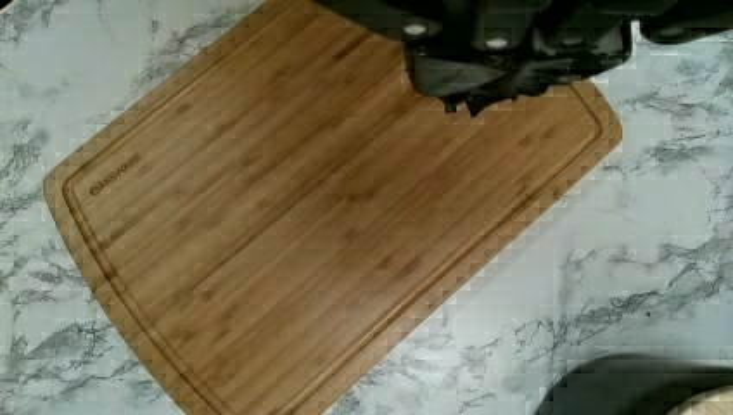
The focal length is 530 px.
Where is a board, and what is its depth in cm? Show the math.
Location: (303, 225)
Edge pixels: (210, 47), (438, 304)
Size in pixels = sqrt((438 - 210)^2 + (304 - 47)^2) = 344 px
True size: about 29.7 cm
Depth = focal length * true size / size in pixels = 530 * 29.7 / 344 = 45.8 cm
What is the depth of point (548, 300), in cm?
42.9
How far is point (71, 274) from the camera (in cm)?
43.8
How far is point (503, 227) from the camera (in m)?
0.43
